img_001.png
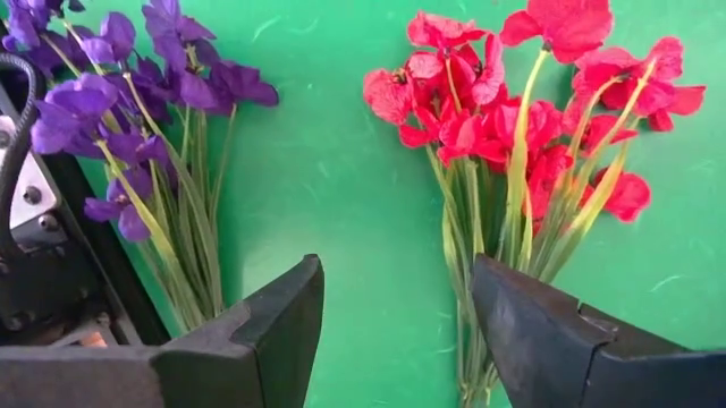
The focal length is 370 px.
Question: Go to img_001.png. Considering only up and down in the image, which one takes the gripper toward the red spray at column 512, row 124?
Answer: Up

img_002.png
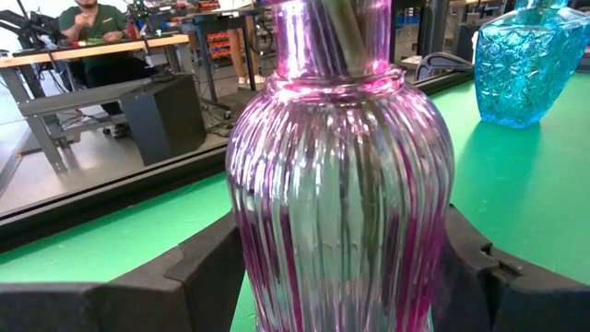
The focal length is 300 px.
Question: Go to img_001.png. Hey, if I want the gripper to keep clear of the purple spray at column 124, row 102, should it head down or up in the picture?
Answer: Down

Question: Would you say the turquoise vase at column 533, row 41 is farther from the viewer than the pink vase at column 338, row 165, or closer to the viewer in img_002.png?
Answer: Farther

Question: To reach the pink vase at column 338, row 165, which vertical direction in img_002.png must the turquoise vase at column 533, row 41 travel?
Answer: Down

